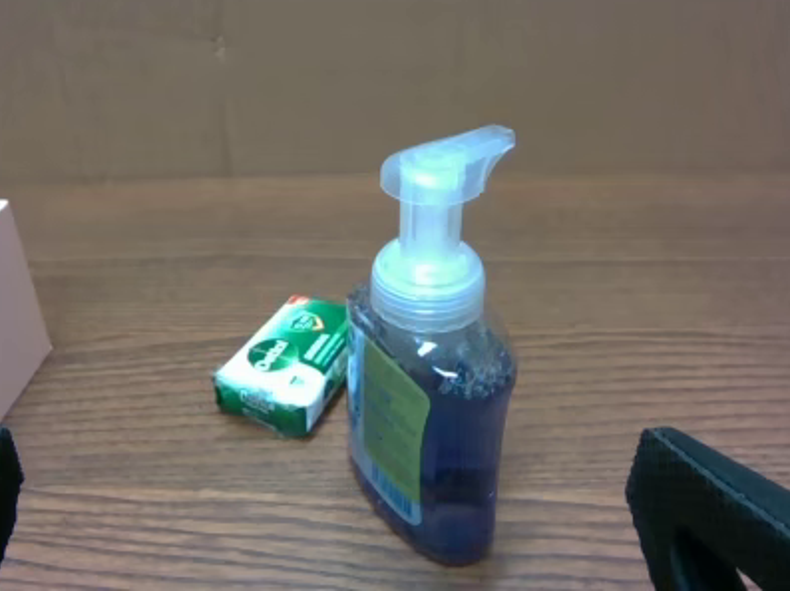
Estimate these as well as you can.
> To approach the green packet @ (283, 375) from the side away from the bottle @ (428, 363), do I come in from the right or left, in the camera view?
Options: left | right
left
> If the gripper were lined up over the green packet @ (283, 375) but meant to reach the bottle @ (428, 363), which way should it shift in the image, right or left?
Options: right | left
right
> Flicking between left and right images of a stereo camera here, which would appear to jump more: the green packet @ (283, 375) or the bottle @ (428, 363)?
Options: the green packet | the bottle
the bottle
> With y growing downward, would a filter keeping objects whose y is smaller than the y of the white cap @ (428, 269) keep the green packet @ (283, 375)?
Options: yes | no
no
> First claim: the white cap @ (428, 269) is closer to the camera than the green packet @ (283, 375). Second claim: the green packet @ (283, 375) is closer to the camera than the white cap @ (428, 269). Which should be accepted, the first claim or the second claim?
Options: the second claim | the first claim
the first claim
